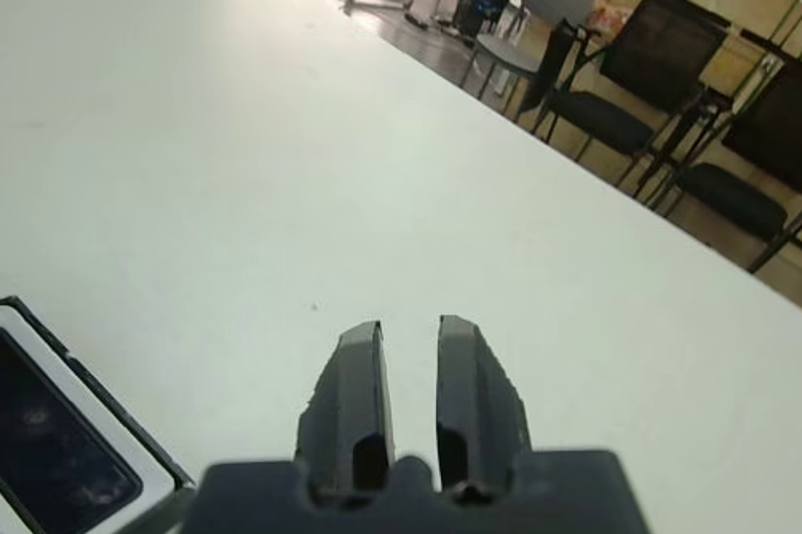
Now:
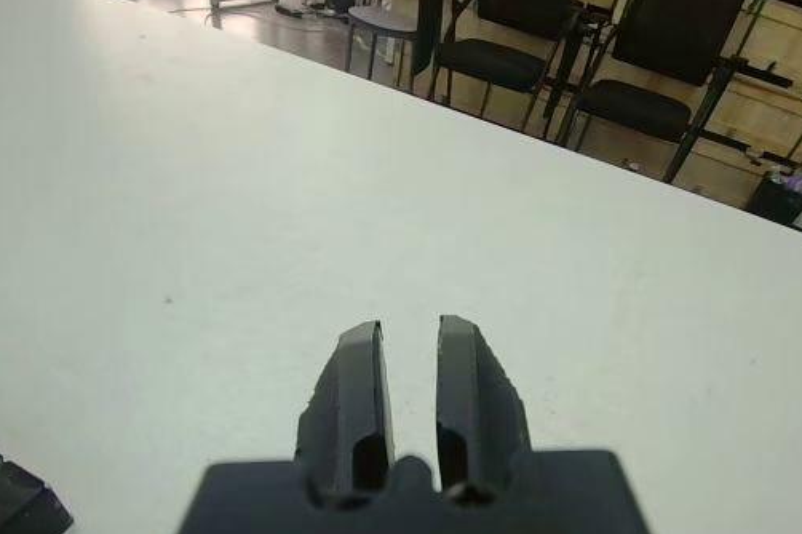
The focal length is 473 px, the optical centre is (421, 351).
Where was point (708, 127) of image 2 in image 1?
[801, 235]
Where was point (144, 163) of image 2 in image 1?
[304, 156]
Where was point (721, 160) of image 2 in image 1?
out of view
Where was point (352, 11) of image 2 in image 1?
[479, 38]
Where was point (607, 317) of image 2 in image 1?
[722, 429]
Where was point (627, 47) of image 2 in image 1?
[739, 138]
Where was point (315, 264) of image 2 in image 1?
[449, 299]
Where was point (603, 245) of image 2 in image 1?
[721, 349]
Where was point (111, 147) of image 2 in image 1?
[275, 132]
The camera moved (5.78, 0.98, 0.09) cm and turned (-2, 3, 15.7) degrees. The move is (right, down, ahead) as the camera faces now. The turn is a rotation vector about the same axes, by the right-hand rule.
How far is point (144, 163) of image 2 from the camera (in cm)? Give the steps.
Match in image 1: (304, 156)
Lens distortion: small
With the camera's turn undone = (304, 156) rotated by (2, -3, -15.7) degrees = (223, 177)
Disparity in x = 223 − 144 = 79 px
Pixels from centre = 223 − 421 = -198 px
Depth = (focal length × move right − pixels from centre × move ahead) / disparity = (473 × 5.78 − (-198) × 0.09) / 79 = (2733.94 − (-17.82)) / 79 = 2751.76 / 79 = 34.8 cm
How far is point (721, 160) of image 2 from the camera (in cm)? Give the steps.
Match in image 1: out of view, so can't triangulate
Depth by eye ≈ 222.6 cm
